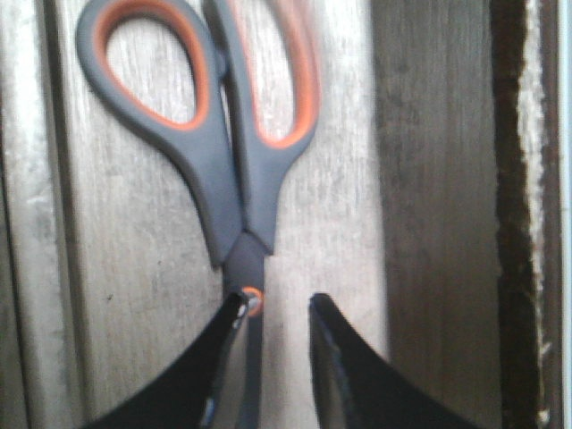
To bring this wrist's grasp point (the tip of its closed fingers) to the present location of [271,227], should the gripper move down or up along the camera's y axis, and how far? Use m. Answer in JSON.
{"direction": "up", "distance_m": 0.023}

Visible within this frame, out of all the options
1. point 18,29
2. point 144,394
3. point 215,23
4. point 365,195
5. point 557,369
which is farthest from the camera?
point 365,195

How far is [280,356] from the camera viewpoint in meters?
0.17

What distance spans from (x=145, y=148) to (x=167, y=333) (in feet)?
0.22

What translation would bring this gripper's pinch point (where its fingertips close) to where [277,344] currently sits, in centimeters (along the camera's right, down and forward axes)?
(-0.5, 2.5, 6.1)

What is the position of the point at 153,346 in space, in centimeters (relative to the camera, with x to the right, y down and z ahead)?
(-4.8, 5.0, 15.6)

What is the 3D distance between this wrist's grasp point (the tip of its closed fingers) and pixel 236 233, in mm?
56

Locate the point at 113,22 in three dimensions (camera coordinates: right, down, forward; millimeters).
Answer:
(-59, -61, 147)

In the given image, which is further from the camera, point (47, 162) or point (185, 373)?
point (47, 162)

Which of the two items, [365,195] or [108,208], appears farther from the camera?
[365,195]

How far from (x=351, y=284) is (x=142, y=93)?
0.11 metres

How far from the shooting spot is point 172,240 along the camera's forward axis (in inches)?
6.21

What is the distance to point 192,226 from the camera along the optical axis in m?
0.16

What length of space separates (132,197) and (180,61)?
0.05m

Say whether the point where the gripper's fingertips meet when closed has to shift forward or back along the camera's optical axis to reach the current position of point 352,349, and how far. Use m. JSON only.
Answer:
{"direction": "back", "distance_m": 0.025}

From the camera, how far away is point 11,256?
13.8 cm

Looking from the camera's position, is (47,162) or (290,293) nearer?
(47,162)

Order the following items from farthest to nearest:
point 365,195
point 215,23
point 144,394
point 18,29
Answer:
point 365,195 > point 215,23 > point 18,29 > point 144,394

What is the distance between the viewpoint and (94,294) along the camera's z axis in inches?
5.90

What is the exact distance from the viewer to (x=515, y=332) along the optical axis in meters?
0.11

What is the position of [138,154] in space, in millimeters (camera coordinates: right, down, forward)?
(-52, -18, 153)

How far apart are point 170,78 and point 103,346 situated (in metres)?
0.10

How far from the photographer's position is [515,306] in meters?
0.11

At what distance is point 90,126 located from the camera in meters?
0.15

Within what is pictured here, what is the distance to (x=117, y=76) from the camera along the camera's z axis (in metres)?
0.15

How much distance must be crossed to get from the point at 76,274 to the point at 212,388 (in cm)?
9.0

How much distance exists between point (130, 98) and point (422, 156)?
124mm
